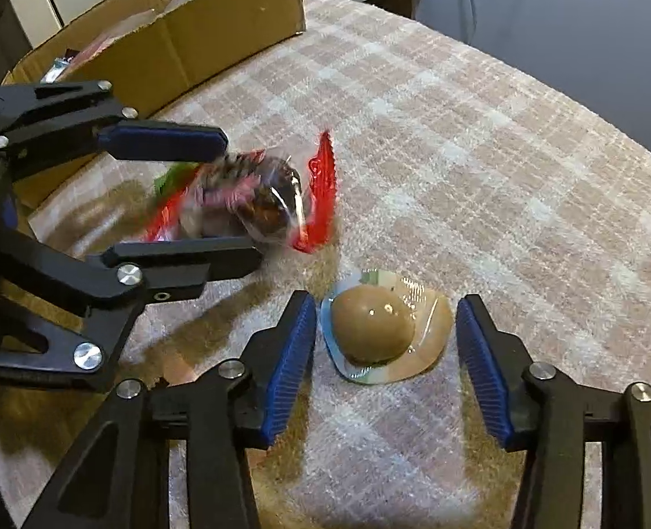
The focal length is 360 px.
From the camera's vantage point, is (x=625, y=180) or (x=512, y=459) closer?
(x=512, y=459)

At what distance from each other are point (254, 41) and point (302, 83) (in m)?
0.06

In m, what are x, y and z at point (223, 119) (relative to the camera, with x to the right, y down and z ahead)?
(-0.062, -0.082, 0.191)

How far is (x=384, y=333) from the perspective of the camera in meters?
0.11

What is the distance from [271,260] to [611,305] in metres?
0.14

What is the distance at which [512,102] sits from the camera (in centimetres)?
16.3

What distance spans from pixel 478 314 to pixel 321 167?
2.98 inches

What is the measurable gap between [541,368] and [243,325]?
0.10 m

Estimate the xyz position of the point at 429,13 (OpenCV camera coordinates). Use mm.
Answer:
(205, -524, 591)

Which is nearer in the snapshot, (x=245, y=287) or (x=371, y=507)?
(x=371, y=507)

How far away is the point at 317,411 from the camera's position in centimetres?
11.7

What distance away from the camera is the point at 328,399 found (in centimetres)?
11.8

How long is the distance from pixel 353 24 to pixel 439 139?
136 mm

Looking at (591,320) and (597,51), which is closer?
(591,320)

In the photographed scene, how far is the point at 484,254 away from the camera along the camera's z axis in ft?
0.43

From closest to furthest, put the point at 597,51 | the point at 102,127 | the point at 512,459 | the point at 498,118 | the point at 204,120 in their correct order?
the point at 512,459
the point at 102,127
the point at 498,118
the point at 204,120
the point at 597,51

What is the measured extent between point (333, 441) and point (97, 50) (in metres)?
0.29

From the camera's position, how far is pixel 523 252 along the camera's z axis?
0.417ft

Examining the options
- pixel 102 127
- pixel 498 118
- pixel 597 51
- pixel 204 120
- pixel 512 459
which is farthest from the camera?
pixel 597 51

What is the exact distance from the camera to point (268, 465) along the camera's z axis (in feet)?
0.36

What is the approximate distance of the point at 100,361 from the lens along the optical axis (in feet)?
0.25

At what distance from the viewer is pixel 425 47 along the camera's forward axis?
0.638ft

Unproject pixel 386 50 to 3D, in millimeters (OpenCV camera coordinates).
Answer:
(36, -137, 198)
